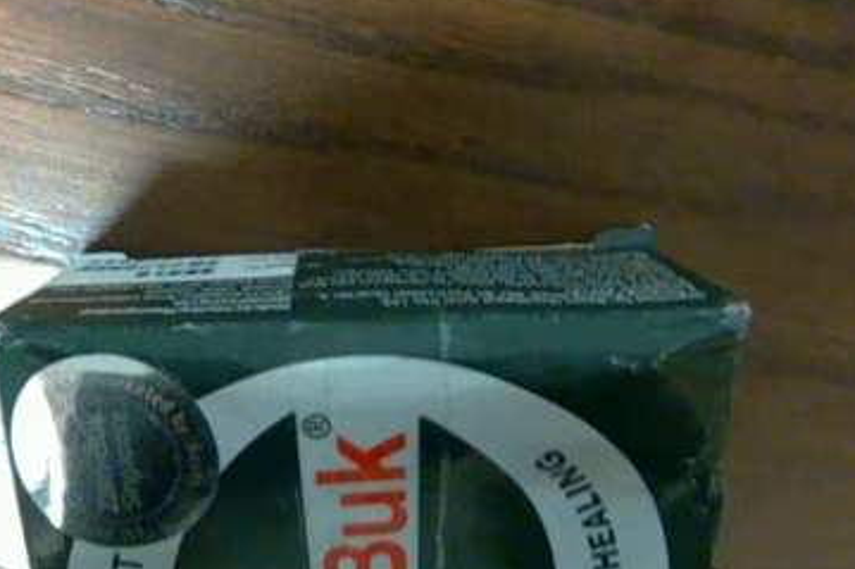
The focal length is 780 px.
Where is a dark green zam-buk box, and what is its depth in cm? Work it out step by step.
Pixel: (365, 453)
Edge pixels: (22, 514), (722, 494)
Span in the image = sqrt((722 - 22)^2 + (514 - 494)^2) = 700 px
Physical span ≈ 5.9 cm
Depth = focal length * physical span / span in the image = 780 * 5.9 / 700 = 6.6 cm
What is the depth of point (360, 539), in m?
0.065
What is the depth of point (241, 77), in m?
0.078
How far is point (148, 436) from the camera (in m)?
0.063
